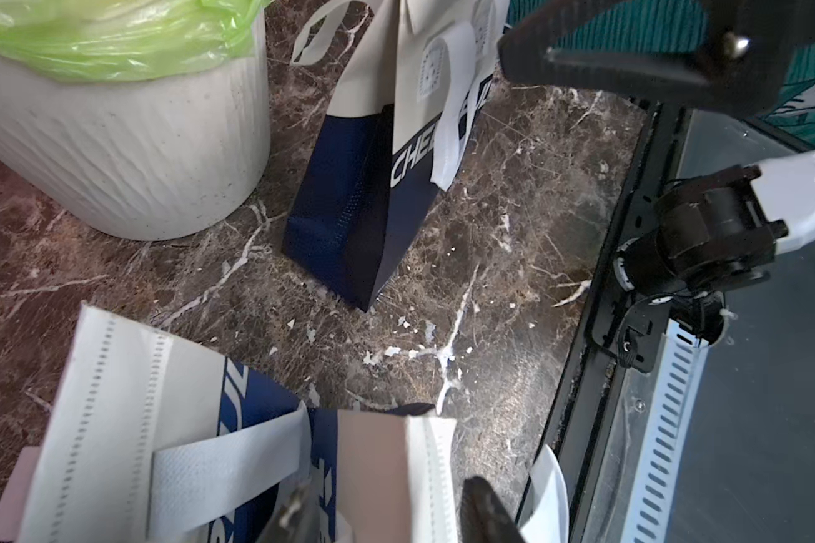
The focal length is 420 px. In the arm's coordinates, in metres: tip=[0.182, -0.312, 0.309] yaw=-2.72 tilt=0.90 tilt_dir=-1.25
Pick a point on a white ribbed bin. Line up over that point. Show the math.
White ribbed bin: pixel (147, 155)
Spot straight below the gripper: (340, 470)
Gap right in the picture: about -0.145 m
Gap up in the picture: about 0.188 m
Picture right, in the arm's axes = (cos(yaw), sin(yaw)) = (cos(-2.72), sin(-2.72)) = (-0.912, -0.409)
Picture up, in the arm's axes = (-sin(yaw), cos(yaw)) = (0.409, -0.912)
Move = gap right * picture right + gap up * picture up = -0.145 * (-0.912, -0.409) + 0.188 * (0.409, -0.912) = (0.209, -0.112) m
New position = tip + move = (0.182, -0.312) + (0.209, -0.112) = (0.391, -0.424) m
Distance to move = sqrt(0.209^2 + (-0.112)^2) = 0.237 m
Already lined up (within 0.02 m)? 0.237 >= 0.02, so no
